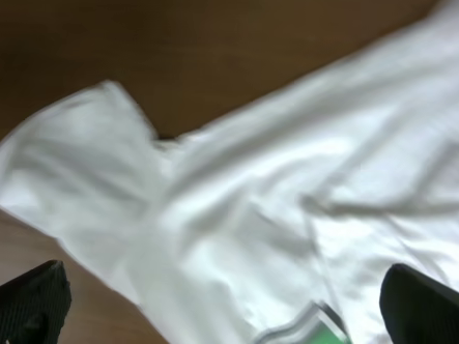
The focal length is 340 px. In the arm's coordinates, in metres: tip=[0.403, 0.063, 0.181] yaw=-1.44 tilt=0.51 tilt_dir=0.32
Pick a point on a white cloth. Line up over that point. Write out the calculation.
White cloth: at (385, 166)
Spot straight below the gripper: (249, 214)
Gap right in the image ≈ 0.110 m
Gap up in the image ≈ 0.040 m
Image right, in the arm's axes = (cos(yaw), sin(yaw)) = (cos(-1.44), sin(-1.44)) = (0.130, -0.991)
Image up, in the arm's axes = (-sin(yaw), cos(yaw)) = (0.991, 0.130)
Move = gap right × image right + gap up × image up = 0.110 × (0.130, -0.991) + 0.040 × (0.991, 0.130) = (0.054, -0.104) m
New position = tip + move = (0.403, 0.063) + (0.054, -0.104) = (0.457, -0.041) m
Distance to move = √(0.054² + (-0.104)²) = 0.117 m
Lined up before the move (within 0.02 m)? 0.117 ≥ 0.02, so no
